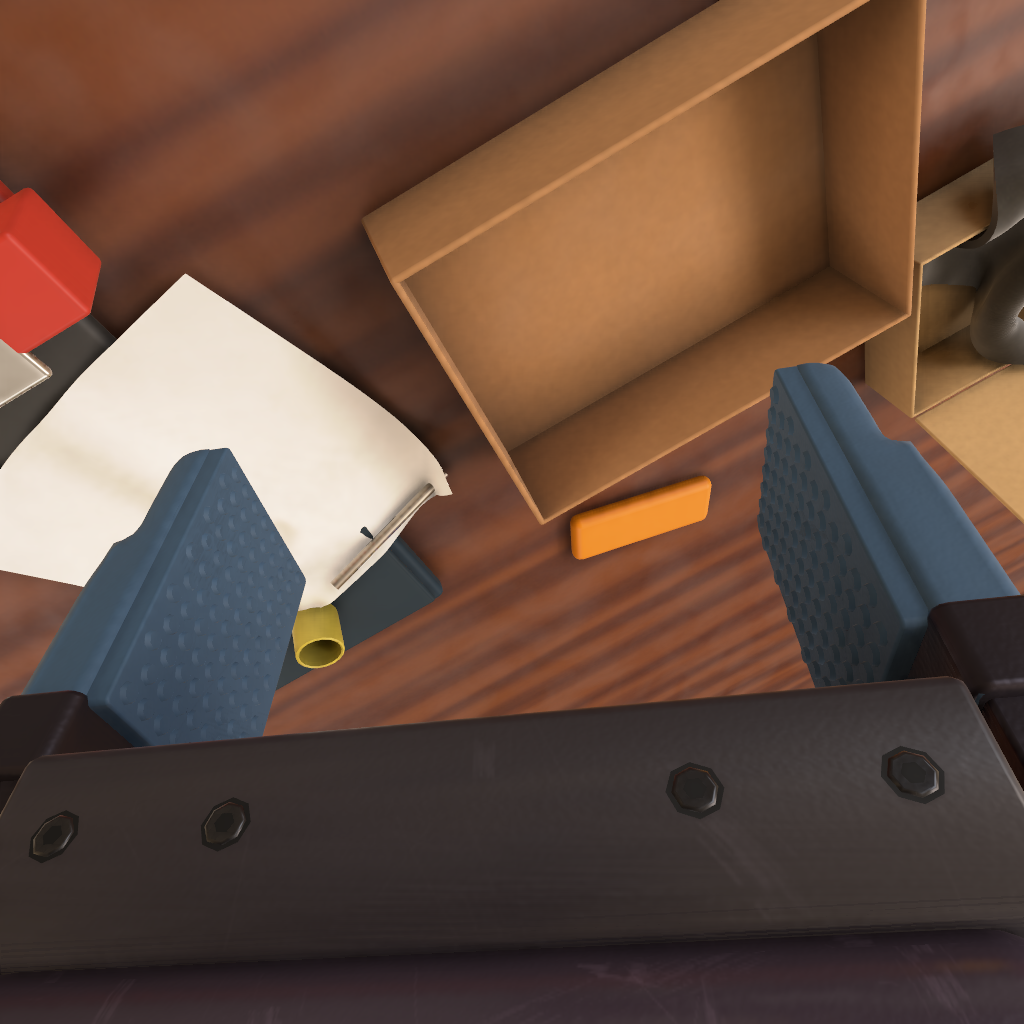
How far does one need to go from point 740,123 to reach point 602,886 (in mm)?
355

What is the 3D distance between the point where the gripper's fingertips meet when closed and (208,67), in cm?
22.1

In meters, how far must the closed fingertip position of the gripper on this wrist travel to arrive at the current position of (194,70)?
0.222

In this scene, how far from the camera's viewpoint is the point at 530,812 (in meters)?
0.060

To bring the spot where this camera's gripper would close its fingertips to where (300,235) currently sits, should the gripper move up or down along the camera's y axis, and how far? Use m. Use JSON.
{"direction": "up", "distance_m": 0.114}

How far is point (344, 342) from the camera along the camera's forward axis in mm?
333

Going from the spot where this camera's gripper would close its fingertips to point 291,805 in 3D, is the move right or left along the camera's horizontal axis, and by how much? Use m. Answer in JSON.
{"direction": "left", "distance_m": 0.020}

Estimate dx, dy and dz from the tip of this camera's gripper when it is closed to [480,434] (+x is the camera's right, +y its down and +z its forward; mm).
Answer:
(-17, -40, 266)

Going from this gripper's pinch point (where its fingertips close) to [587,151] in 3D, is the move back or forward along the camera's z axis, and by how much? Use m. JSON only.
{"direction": "forward", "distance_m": 0.121}

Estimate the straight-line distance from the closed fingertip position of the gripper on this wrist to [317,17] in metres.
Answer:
0.220

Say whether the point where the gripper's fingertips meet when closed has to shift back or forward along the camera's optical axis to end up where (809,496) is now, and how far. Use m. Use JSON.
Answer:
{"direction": "back", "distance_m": 0.031}

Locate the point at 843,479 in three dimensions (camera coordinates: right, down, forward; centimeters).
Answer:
(4.4, -0.4, 9.2)

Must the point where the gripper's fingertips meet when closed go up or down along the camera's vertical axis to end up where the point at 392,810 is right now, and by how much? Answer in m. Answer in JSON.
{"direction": "down", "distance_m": 0.032}

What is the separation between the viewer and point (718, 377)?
0.378 m

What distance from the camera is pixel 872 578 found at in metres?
0.082

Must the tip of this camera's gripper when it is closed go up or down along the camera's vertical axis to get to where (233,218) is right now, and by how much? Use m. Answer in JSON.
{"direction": "up", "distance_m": 0.116}

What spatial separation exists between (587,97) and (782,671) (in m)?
0.636

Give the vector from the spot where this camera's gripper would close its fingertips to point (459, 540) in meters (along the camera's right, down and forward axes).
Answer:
(-0.033, 0.023, 0.318)

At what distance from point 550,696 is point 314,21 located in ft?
1.695

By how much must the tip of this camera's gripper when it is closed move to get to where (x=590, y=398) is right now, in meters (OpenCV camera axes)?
(0.047, -0.062, 0.271)
